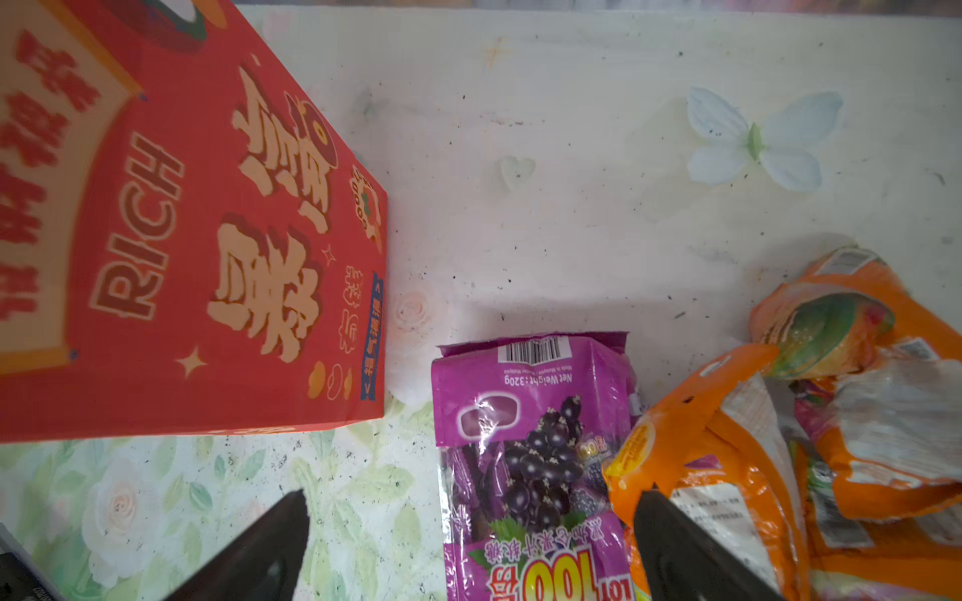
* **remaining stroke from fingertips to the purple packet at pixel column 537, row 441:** 8.9 centimetres
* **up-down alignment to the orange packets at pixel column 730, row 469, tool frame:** down: 4.4 centimetres
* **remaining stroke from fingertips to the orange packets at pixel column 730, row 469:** 4.9 centimetres
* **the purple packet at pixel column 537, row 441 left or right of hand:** right
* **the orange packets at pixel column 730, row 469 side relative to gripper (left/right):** right
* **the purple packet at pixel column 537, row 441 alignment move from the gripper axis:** right: 4.2 centimetres, down: 6.7 centimetres
